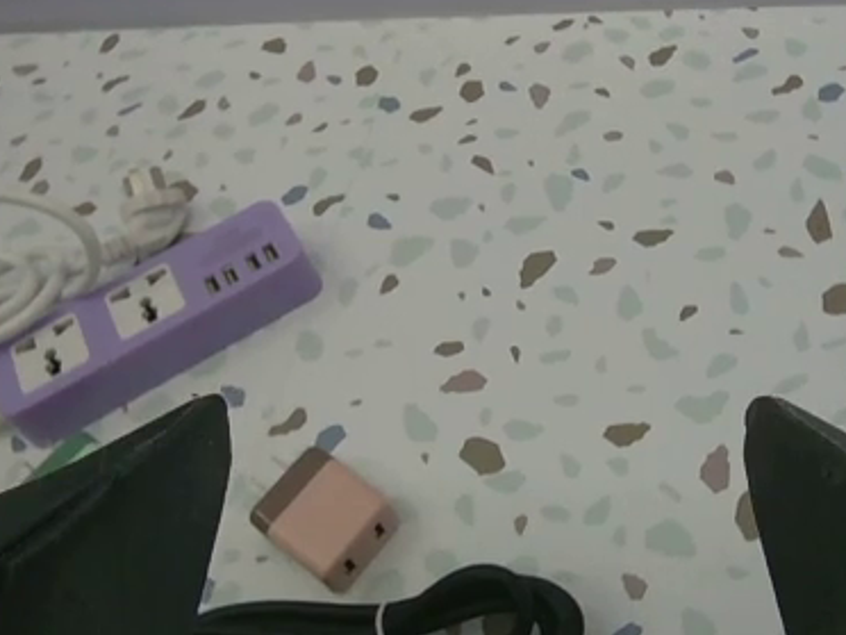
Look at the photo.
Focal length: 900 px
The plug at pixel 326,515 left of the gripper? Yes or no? Yes.
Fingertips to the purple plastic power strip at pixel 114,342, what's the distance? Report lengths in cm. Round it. 32 cm.
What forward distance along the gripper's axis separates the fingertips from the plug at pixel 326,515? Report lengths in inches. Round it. 3 in.
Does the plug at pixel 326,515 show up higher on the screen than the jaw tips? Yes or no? No.
